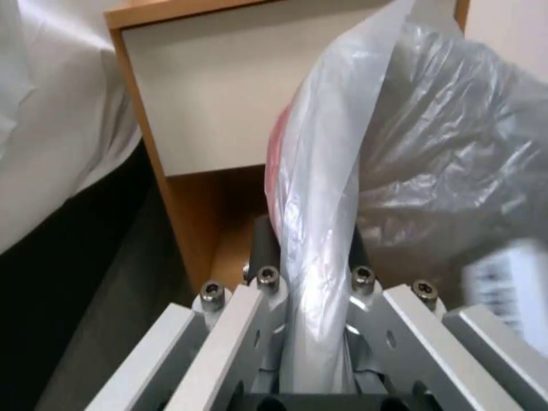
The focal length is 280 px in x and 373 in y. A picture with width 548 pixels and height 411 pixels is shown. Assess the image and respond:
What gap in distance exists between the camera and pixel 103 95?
324 millimetres

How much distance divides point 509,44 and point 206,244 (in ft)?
2.222

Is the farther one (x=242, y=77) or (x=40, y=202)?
(x=242, y=77)

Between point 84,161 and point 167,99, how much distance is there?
10.0cm

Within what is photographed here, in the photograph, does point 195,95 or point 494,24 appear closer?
point 195,95

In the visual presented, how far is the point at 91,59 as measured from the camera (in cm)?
31.8

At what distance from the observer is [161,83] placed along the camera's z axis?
0.316 metres

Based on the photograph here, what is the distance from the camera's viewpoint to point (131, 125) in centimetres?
34.9

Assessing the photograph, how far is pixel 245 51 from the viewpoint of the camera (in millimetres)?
292

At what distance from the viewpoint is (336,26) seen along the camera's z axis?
0.277 meters

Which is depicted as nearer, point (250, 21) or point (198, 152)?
point (250, 21)

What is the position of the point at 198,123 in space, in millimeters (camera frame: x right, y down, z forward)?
(-91, -74, 337)

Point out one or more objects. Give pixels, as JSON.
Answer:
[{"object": "pinkish-red band", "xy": [278, 135]}]

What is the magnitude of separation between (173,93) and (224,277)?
1.042 ft

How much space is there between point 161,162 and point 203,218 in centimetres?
15.7

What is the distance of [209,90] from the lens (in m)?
0.315

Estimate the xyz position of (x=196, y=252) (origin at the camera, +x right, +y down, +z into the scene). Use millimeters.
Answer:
(-130, 61, 472)

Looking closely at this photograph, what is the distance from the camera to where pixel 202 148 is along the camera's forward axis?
353 millimetres
